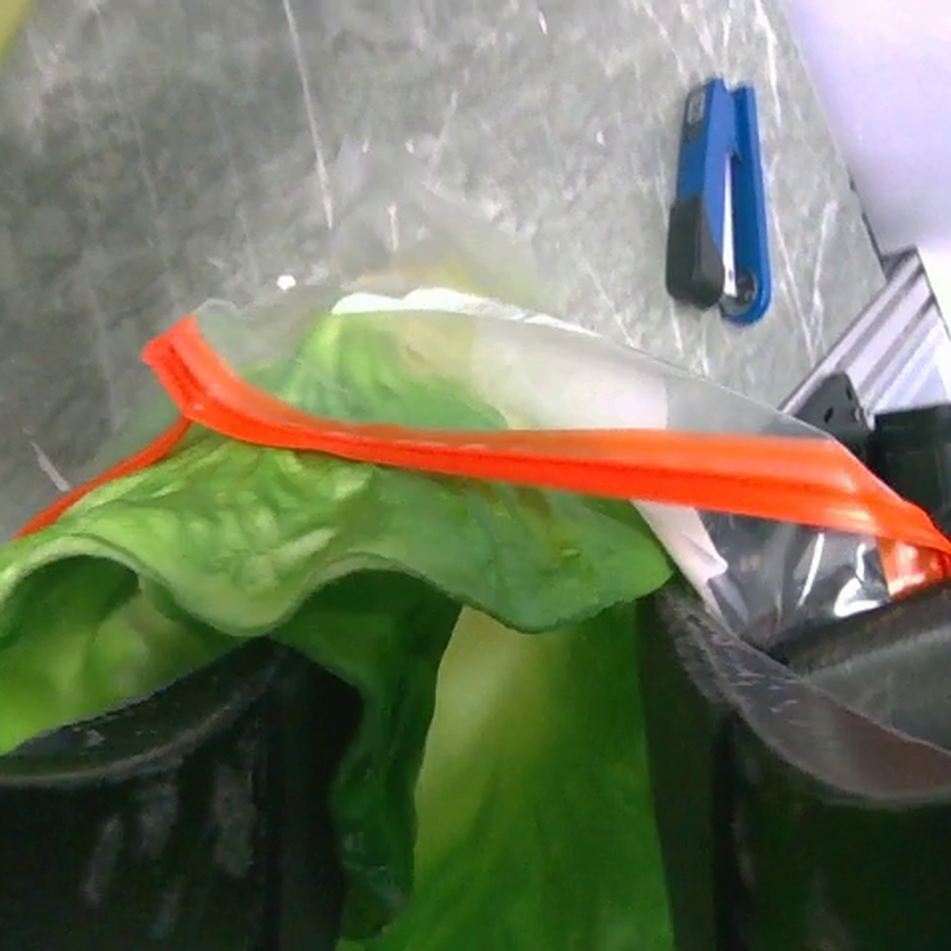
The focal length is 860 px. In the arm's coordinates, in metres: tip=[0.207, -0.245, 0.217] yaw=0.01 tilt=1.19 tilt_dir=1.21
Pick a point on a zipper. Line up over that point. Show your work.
Zipper: at (539, 460)
Where the gripper would land: (139, 595)
Gap right in the picture ~ -0.021 m, after correcting for the viewing angle (in raw pixels, the point is right of the landing spot)
Gap up in the picture ~ 0.015 m
Picture right, in the arm's axes = (cos(yaw), sin(yaw)) = (cos(0.01), sin(0.01)) = (1.000, 0.010)
Picture up, in the arm's axes = (-sin(yaw), cos(yaw)) = (-0.010, 1.000)
Move = gap right * picture right + gap up * picture up = -0.021 * (1.000, 0.010) + 0.015 * (-0.010, 1.000) = (-0.021, 0.015) m
Target = tip + move = (0.207, -0.245) + (-0.021, 0.015) = (0.186, -0.230) m
Distance to move = sqrt((-0.021)**2 + 0.015**2) = 0.026 m
Lined up to begin with (within 0.02 m)? 0.026 >= 0.02, so no
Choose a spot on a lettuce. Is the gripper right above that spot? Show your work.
Lettuce: at (282, 535)
Where the gripper would land: (139, 595)
Gap right in the picture ~ -0.046 m, after correcting for the viewing angle (in raw pixels, the point is right of the landing spot)
Gap up in the picture ~ 0.004 m
Picture right, in the arm's axes = (cos(yaw), sin(yaw)) = (cos(0.01), sin(0.01)) = (1.000, 0.010)
Picture up, in the arm's axes = (-sin(yaw), cos(yaw)) = (-0.010, 1.000)
Move = gap right * picture right + gap up * picture up = -0.046 * (1.000, 0.010) + 0.004 * (-0.010, 1.000) = (-0.046, 0.004) m
Target = tip + move = (0.207, -0.245) + (-0.046, 0.004) = (0.161, -0.241) m
Distance to move = sqrt((-0.046)**2 + 0.004**2) = 0.046 m
Lined up (within 0.02 m)? 0.046 >= 0.02, so no
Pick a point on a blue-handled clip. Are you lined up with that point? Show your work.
Blue-handled clip: at (718, 199)
Where the gripper would land: (139, 595)
Gap right in the picture ~ 0.300 m
Gap up in the picture ~ 0.244 m
Picture right, in the arm's axes = (cos(yaw), sin(yaw)) = (cos(0.01), sin(0.01)) = (1.000, 0.010)
Picture up, in the arm's axes = (-sin(yaw), cos(yaw)) = (-0.010, 1.000)
Move = gap right * picture right + gap up * picture up = 0.300 * (1.000, 0.010) + 0.244 * (-0.010, 1.000) = (0.298, 0.247) m
Target = tip + move = (0.207, -0.245) + (0.298, 0.247) = (0.505, 0.002) m
Distance to move = sqrt(0.298**2 + 0.247**2) = 0.387 m
Lined up (within 0.02 m)? 0.387 >= 0.02, so no
